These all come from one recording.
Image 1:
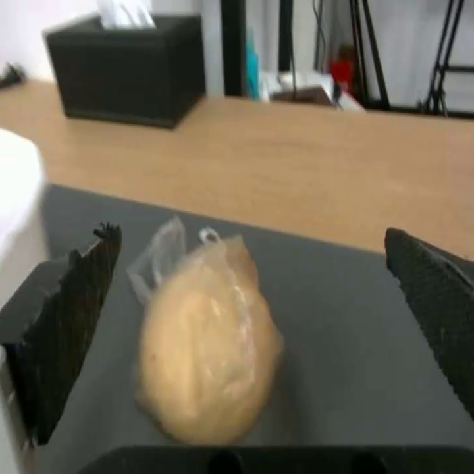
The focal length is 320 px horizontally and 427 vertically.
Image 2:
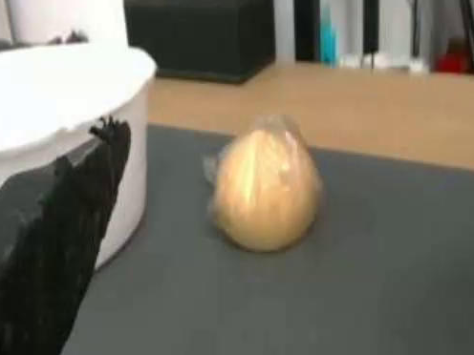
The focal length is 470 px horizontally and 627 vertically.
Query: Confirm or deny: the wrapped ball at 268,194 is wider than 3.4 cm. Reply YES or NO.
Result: YES
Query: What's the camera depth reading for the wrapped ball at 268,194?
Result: The camera is 32.1 cm from the wrapped ball at 268,194.
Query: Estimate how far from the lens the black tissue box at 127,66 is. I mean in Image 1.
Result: 43.1 cm from the camera.
